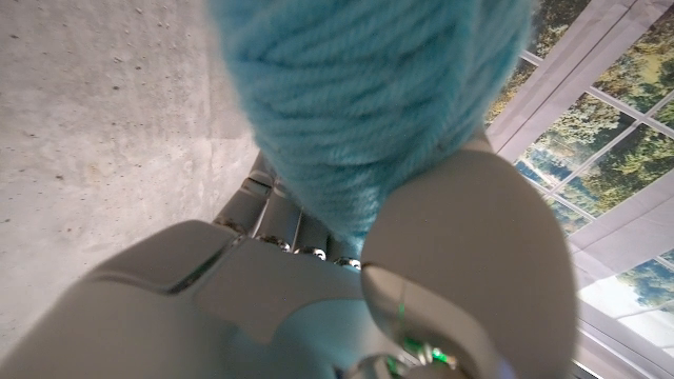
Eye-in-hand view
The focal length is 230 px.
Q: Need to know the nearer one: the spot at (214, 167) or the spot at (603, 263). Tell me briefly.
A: Closer: the spot at (603, 263)
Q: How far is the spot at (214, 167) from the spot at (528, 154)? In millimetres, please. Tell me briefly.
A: About 965 millimetres.
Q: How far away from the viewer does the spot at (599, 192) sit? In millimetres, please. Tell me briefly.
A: Roughly 549 millimetres.
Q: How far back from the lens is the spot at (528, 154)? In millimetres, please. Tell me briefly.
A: Maybe 569 millimetres.
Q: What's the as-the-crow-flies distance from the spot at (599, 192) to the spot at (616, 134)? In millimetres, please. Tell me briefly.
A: Straight line: 130 millimetres.
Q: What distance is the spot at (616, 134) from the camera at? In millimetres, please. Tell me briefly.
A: 488 millimetres, roughly.
